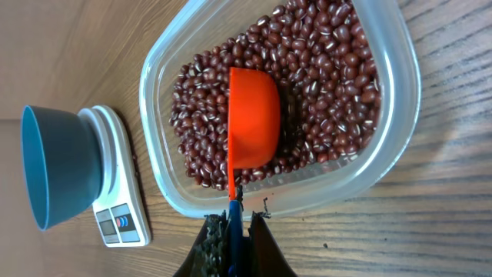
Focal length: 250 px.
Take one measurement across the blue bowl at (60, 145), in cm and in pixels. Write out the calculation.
Actual span ≈ 14.0 cm
Edges: (55, 110), (68, 218)
Span in the image = √((68 - 55)² + (218 - 110)²) = 109 px
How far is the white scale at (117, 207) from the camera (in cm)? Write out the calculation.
Actual span ≈ 21.1 cm
Edges: (94, 106), (127, 246)
Span in the image = √((127 - 94)² + (246 - 106)²) = 144 px
Distance from the camera = focal length × actual span / span in the image = 250 × 21.1 / 144 = 36.6 cm
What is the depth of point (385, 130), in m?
0.078
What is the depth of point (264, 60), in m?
0.148
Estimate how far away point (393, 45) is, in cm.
7.6
